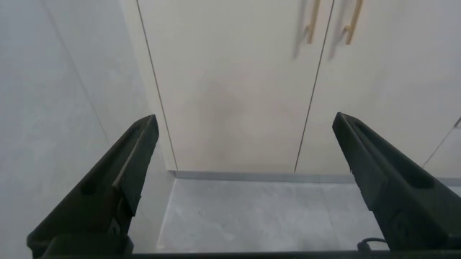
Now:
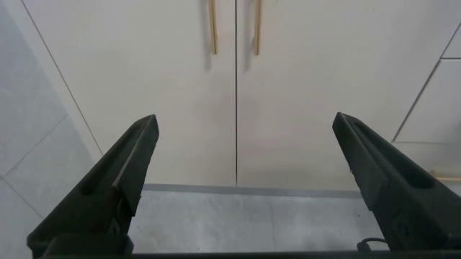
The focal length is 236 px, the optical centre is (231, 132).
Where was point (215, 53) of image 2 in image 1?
[309, 43]
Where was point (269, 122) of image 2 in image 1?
[342, 108]
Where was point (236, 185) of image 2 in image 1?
[294, 172]
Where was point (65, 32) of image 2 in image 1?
[171, 23]
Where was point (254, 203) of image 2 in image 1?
[306, 190]
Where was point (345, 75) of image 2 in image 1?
[423, 63]
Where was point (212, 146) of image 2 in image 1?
[284, 132]
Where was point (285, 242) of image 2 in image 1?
[342, 225]
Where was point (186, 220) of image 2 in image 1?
[245, 206]
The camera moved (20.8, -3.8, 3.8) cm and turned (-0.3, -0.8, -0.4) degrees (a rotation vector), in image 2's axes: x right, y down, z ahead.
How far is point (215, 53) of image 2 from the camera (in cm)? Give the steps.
Same point in image 1: (309, 43)
Lens distortion: small
Corrected for the turn = (309, 43) rotated by (0.3, 0.8, 0.4) degrees = (313, 42)
Shift in x = 313 - 215 = 98 px
Pixels from centre = 313 - 231 = 82 px
Depth = (focal length * move right - pixels from centre * move ahead) / shift = (236 * 20.8 - 82 * 3.8) / 98 = (4908.8 - 311.6) / 98 = 4597.2 / 98 = 46.9 cm
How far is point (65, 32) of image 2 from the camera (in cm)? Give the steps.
Same point in image 1: (171, 23)
Lens distortion: small
Corrected for the turn = (171, 23) rotated by (0.3, 0.8, 0.4) degrees = (175, 21)
Shift in x = 175 - 65 = 110 px
Pixels from centre = 175 - 231 = -56 px
Depth = (focal length * move right - pixels from centre * move ahead) / shift = (236 * 20.8 - (-56) * 3.8) / 110 = (4908.8 - (-212.8)) / 110 = 5121.6 / 110 = 46.6 cm
